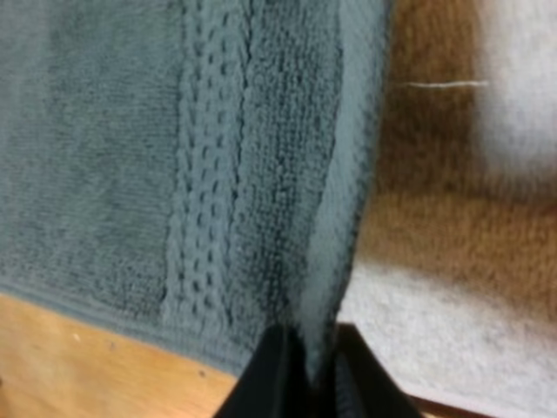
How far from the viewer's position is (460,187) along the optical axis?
0.151 meters

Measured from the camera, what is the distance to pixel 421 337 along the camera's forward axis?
17.8 cm

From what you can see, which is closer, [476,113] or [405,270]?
[476,113]

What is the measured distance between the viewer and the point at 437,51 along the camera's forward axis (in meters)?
0.141

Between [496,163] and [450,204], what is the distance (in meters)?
0.018

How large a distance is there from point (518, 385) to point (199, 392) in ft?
0.527

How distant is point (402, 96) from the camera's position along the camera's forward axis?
0.496ft

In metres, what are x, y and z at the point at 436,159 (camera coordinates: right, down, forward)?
(0.043, -0.016, 0.152)

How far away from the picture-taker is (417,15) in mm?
141

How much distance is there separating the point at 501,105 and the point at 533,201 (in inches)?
1.06

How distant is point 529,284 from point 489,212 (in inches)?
0.91

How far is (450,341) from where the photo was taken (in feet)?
0.564

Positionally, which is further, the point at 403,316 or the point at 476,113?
the point at 403,316

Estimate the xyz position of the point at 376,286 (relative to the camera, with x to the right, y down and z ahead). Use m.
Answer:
(0.031, 0.024, 0.182)

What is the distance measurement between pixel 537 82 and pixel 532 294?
5.9cm

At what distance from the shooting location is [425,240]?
164 millimetres

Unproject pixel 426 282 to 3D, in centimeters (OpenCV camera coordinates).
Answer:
(4.5, 2.1, 16.9)

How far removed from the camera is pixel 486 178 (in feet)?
0.480

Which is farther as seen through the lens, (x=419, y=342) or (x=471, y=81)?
(x=419, y=342)

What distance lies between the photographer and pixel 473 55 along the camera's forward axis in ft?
0.449

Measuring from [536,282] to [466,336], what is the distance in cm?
3.0
